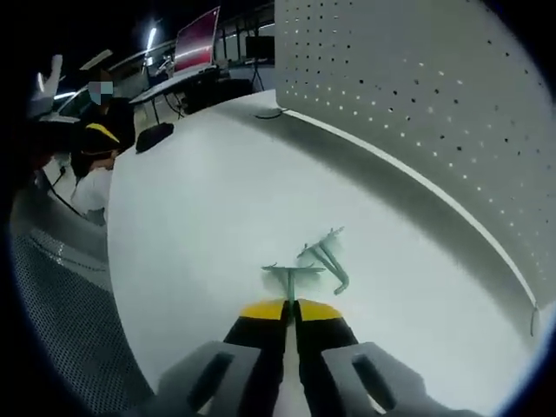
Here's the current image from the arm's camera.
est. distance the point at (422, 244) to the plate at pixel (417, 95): 17.2 cm.
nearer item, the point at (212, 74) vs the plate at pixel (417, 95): The plate at pixel (417, 95).
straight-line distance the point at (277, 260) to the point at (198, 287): 7.0 cm.
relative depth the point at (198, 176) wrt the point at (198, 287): 8.9 cm.
